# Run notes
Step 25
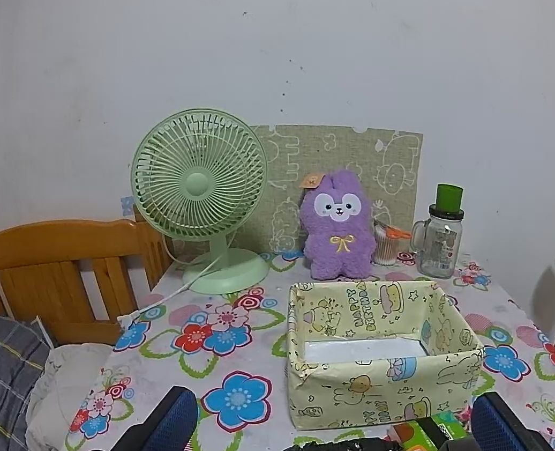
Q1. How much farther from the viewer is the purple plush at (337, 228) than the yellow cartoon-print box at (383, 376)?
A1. 0.355 m

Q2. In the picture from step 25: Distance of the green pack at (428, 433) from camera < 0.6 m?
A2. yes

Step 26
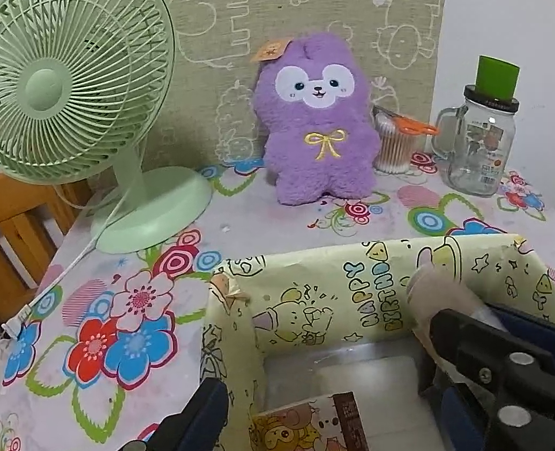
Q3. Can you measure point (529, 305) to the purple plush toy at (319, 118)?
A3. 0.279 m

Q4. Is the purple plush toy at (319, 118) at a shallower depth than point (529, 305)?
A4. no

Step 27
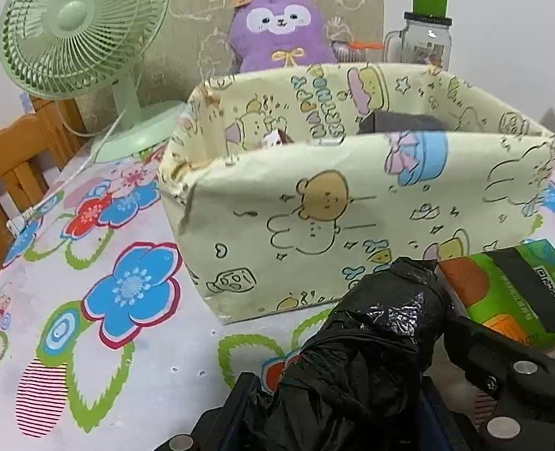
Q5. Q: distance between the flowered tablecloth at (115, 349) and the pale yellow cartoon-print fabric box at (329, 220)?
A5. 0.152 m

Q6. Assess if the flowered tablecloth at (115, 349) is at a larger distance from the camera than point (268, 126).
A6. no

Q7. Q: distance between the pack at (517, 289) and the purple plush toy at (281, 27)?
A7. 0.444 m

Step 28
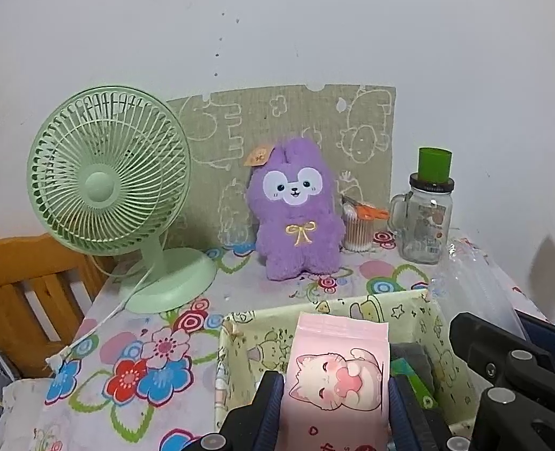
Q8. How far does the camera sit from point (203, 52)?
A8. 0.493 m

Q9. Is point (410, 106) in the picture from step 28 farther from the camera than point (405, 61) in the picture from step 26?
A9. yes

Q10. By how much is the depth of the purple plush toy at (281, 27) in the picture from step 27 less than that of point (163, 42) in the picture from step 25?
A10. 0.213 m

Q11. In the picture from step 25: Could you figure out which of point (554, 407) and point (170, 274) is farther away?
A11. point (170, 274)

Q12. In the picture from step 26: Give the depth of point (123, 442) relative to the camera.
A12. 0.184 m

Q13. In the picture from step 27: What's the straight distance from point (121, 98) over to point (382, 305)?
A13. 0.465 m

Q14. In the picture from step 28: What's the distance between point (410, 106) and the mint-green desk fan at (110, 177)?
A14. 0.491 m

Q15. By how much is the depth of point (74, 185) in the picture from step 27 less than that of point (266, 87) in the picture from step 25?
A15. 0.270 m

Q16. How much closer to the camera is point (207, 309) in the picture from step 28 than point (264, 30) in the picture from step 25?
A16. 0.157 m

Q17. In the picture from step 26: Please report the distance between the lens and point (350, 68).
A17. 0.366 m

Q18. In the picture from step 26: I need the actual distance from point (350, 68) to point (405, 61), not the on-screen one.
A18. 0.115 m

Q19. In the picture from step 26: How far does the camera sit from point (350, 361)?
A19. 0.204 m

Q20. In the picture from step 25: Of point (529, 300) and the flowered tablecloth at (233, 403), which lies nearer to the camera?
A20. the flowered tablecloth at (233, 403)

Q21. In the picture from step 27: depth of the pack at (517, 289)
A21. 0.106 m

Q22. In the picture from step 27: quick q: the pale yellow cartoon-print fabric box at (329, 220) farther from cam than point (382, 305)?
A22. yes

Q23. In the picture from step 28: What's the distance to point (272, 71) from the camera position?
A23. 0.513 m

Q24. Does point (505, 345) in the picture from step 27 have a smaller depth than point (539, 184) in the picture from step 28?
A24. yes

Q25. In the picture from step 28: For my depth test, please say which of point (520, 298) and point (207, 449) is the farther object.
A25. point (520, 298)

